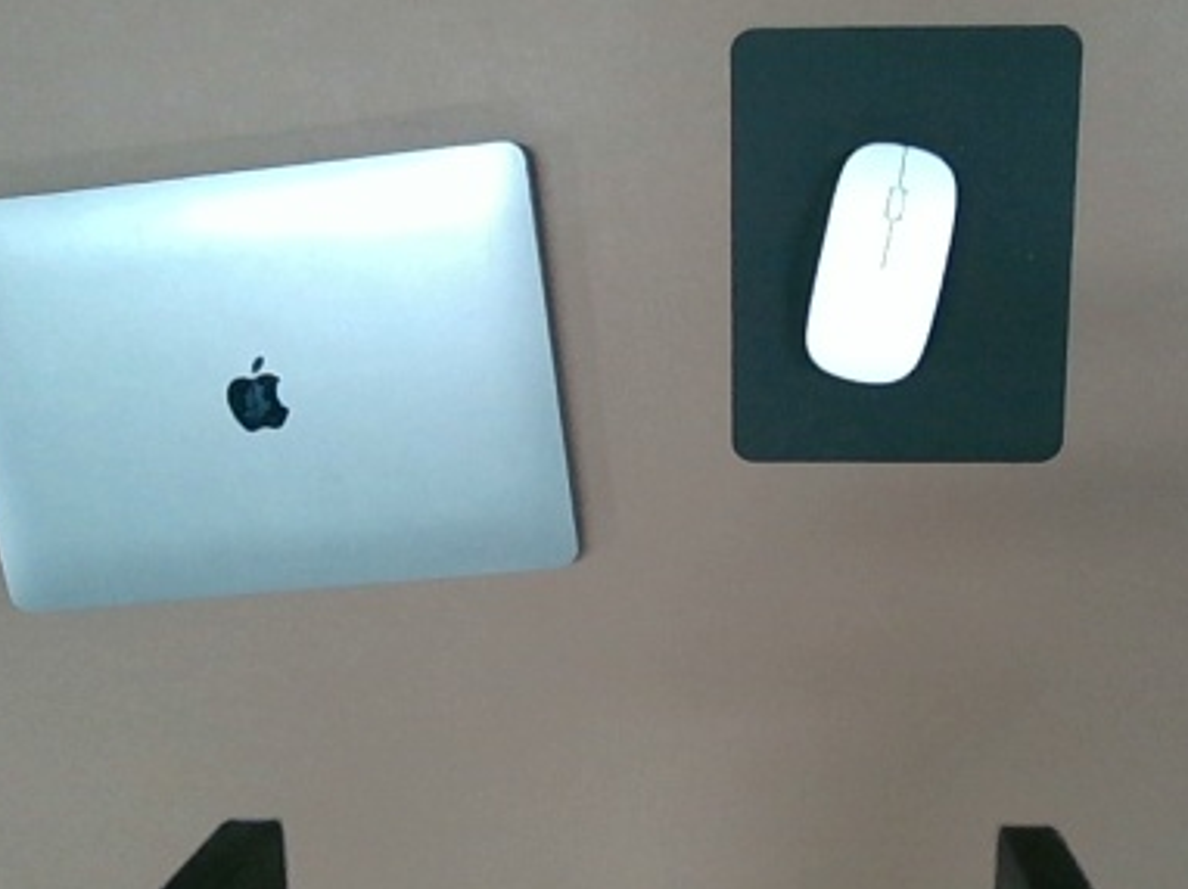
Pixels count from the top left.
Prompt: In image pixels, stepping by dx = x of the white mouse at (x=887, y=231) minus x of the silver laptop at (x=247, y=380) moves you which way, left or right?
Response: right

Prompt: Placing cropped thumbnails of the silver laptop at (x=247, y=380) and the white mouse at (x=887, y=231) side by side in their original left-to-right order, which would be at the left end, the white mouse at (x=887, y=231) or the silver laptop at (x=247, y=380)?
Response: the silver laptop

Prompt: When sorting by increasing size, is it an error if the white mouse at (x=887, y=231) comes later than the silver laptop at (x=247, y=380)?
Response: yes

